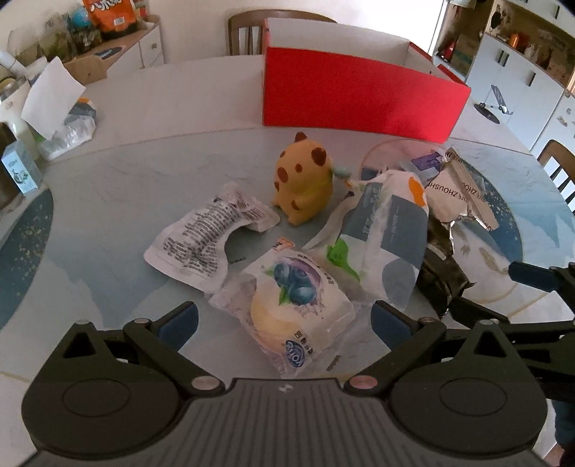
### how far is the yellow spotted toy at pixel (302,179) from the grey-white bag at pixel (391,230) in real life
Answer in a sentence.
The distance separating the grey-white bag at pixel (391,230) and the yellow spotted toy at pixel (302,179) is roughly 0.07 meters.

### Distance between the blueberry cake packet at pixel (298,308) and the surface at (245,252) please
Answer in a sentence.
Between the blueberry cake packet at pixel (298,308) and the surface at (245,252), the distance is 0.10 meters.

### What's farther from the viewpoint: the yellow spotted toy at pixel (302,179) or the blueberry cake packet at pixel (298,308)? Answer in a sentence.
In terms of distance to the camera, between the yellow spotted toy at pixel (302,179) and the blueberry cake packet at pixel (298,308) the larger belongs to the yellow spotted toy.

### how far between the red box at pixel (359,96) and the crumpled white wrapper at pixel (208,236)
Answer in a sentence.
The real-world distance between the red box at pixel (359,96) and the crumpled white wrapper at pixel (208,236) is approximately 0.24 meters.

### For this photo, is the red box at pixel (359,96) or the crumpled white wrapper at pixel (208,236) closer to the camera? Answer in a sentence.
Comparing how far the red box at pixel (359,96) and the crumpled white wrapper at pixel (208,236) are from the camera, the nearer is the crumpled white wrapper.

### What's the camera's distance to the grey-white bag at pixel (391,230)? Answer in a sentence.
Along the camera's viewing axis, the grey-white bag at pixel (391,230) is 0.18 meters out.

